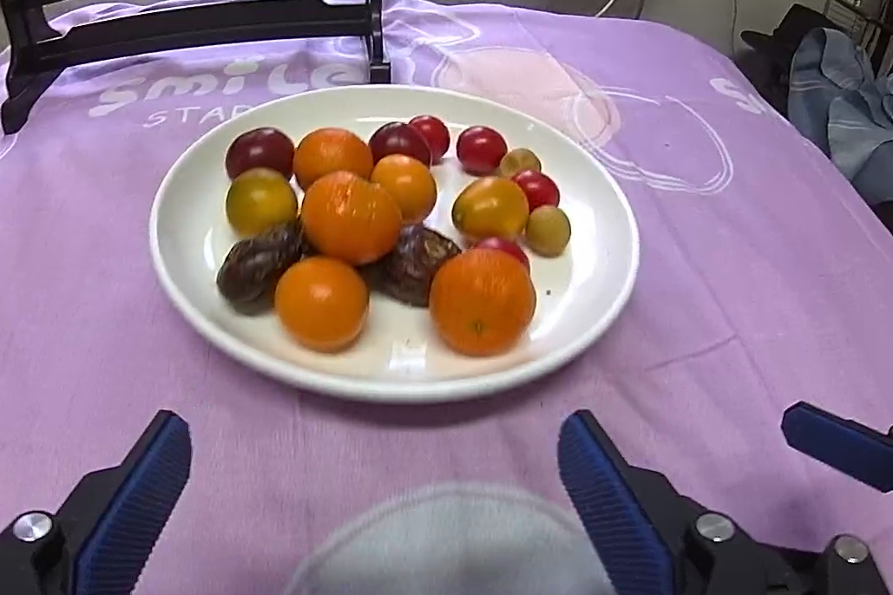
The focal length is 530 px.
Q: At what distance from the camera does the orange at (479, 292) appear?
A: Roughly 20.6 cm
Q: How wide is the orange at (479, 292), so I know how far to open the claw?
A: Roughly 4.3 cm
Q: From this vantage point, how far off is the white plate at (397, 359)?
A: Roughly 22.7 cm
